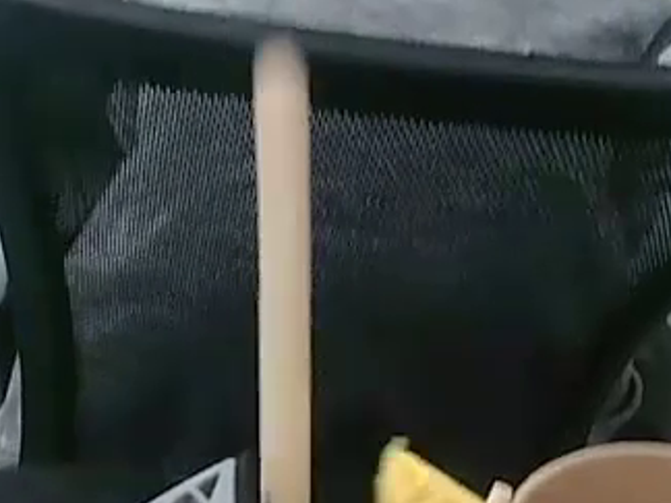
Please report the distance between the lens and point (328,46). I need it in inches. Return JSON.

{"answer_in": 16.6}

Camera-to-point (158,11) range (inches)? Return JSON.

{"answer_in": 16.5}

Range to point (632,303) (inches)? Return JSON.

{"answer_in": 25.4}

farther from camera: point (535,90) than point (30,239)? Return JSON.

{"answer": false}

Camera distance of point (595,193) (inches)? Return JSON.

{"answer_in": 21.1}

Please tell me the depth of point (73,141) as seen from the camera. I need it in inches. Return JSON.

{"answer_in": 18.7}

